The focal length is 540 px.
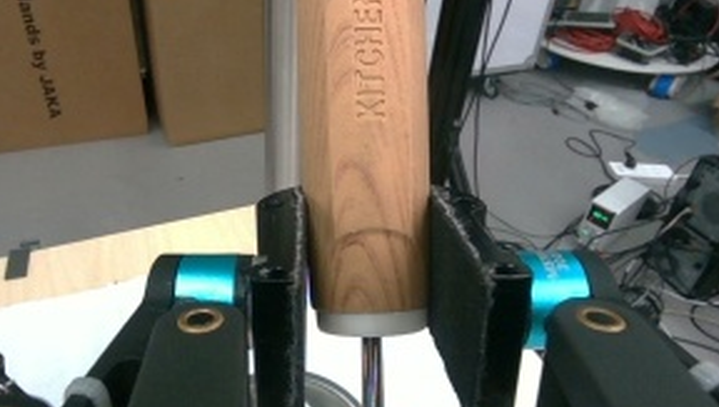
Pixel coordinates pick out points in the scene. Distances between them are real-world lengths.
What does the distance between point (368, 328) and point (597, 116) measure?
2.49 meters

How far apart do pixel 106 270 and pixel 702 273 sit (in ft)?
4.78

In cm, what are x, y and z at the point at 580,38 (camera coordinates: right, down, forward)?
(100.9, -75.9, 261.0)

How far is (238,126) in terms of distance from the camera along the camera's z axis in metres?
1.92

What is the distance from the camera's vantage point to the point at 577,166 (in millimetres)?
2044

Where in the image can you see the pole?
(283, 38)

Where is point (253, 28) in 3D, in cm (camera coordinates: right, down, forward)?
(-34.4, -56.4, 173.5)

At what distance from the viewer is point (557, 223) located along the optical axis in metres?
1.76

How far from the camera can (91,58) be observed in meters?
1.66

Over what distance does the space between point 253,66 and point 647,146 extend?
1526mm

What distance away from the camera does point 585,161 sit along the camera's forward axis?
2068 millimetres

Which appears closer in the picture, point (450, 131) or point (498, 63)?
point (450, 131)

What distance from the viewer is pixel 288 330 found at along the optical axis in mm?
75

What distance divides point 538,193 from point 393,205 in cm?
188.1

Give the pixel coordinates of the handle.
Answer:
(363,103)

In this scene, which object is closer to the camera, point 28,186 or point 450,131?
point 450,131

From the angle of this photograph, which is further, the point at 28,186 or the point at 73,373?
the point at 28,186

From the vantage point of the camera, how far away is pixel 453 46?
1300 mm

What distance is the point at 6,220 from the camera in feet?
4.84
